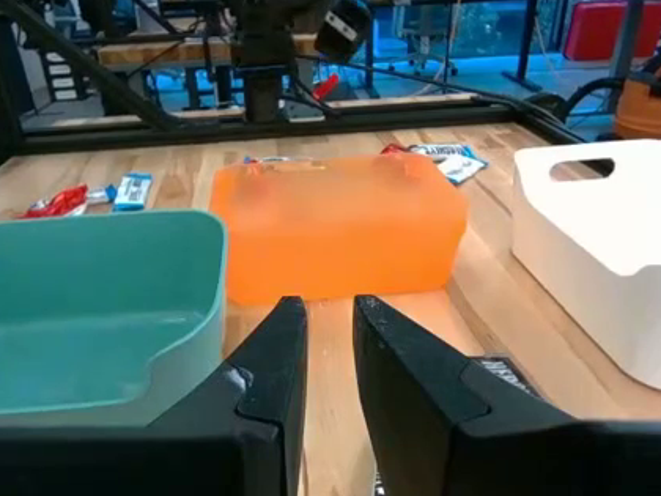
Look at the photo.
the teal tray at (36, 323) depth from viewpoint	35.4 cm
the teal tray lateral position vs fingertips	left: 18.9 cm
